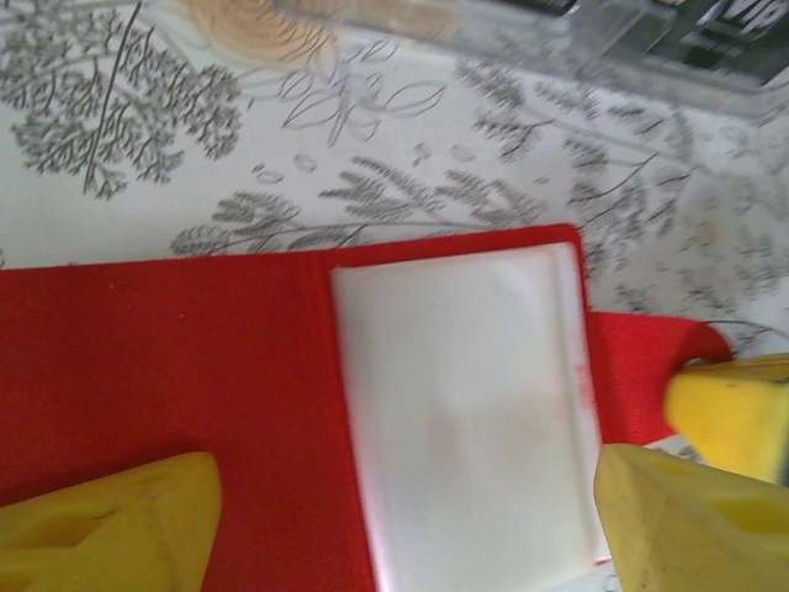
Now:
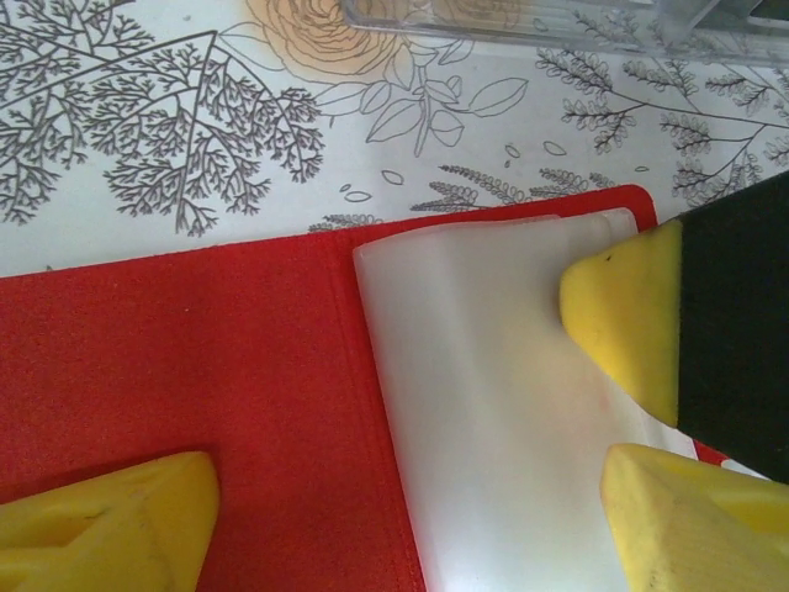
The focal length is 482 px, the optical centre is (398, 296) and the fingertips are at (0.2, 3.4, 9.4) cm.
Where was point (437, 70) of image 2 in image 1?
[359, 67]
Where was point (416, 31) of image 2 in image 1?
[343, 26]
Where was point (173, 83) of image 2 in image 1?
[91, 46]
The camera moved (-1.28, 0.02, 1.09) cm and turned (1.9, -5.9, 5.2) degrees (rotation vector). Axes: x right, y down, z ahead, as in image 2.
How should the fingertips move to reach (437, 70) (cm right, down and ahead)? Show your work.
Same point in image 1: (359, 67)
Lens distortion: small
Corrected for the turn = (359, 67) rotated by (-1.9, 5.9, -5.2) degrees = (389, 90)
Shift in x = 389 - 437 = -48 px
Pixels from centre = 389 - 398 = -9 px
Depth = (focal length × move right - pixels from centre × move ahead) / shift = (482 × (-1.28) - (-9) × 1.09) / (-48) = (-616.96 - (-9.81)) / (-48) = -607.15 / (-48) = 12.6 cm
Right of the camera = (x - centre x) × depth / focal length = (437 - 398) × 12.6 / 482 = 1.0 cm
Down from the camera = (y - centre y) × depth / focal length = (70 - 296) × 12.6 / 482 = -5.9 cm
From the fingertips = (right, down, depth) - fingertips = (1.0, -5.9, 12.6) - (0.2, 3.4, 9.4) = (0.8, -9.3, 3.2) cm
Would closing now pinch that exact spot? no
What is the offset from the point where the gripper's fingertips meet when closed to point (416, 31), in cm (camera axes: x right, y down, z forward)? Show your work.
Same point in image 1: (343, 26)
Lens distortion: small
Corrected for the turn = (343, 26) rotated by (-1.9, 5.9, -5.2) degrees = (370, 53)
Shift in x = 370 - 416 = -46 px
Pixels from centre = 370 - 398 = -28 px
Depth = (focal length × move right - pixels from centre × move ahead) / shift = (482 × (-1.28) - (-28) × 1.09) / (-46) = (-616.96 - (-30.52)) / (-46) = -586.44 / (-46) = 12.7 cm
Right of the camera = (x - centre x) × depth / focal length = (416 - 398) × 12.7 / 482 = 0.5 cm
Down from the camera = (y - centre y) × depth / focal length = (31 - 296) × 12.7 / 482 = -7.0 cm
From the fingertips = (right, down, depth) - fingertips = (0.5, -7.0, 12.7) - (0.2, 3.4, 9.4) = (0.3, -10.4, 3.3) cm
Would closing now pinch that exact spot? no
